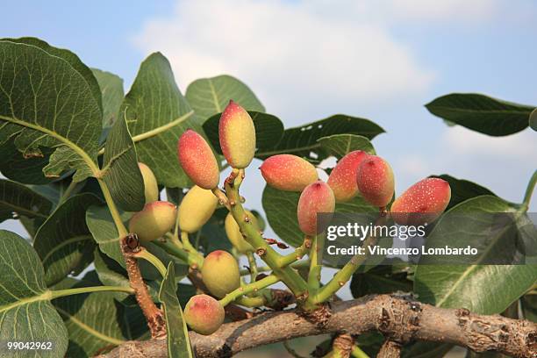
**Question:** What's the camera's distance to the green leaf at pixel (x=158, y=116)? A rough figure will do.
**Answer:** ~0.41 m

**Question:** Between the unripe pistachio at pixel (x=237, y=136) and pixel (x=433, y=190), what's the distance? A rough figure will do.
**Answer:** ~0.06 m

**Question:** What's the range from the camera to the unripe pistachio at pixel (x=237, y=136)? A rough figure will do.
**Answer:** ~0.32 m

**Question:** In the actual world, the pistachio cluster at pixel (x=248, y=227) is how far from the twig at pixel (x=141, y=287)? A rough figure will do.
**Answer:** ~0.06 m

